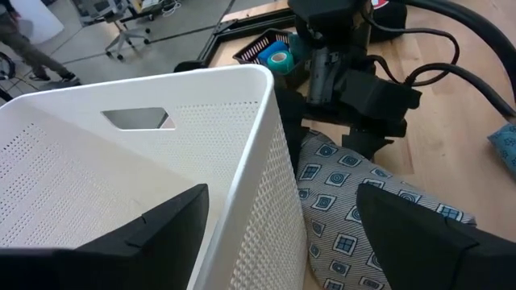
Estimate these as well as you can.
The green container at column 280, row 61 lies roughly 387 mm from the fingertips.
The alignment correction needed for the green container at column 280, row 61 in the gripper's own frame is 23 mm right and 40 mm up.
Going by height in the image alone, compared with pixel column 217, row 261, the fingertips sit higher.
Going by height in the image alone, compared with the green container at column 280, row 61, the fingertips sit lower.
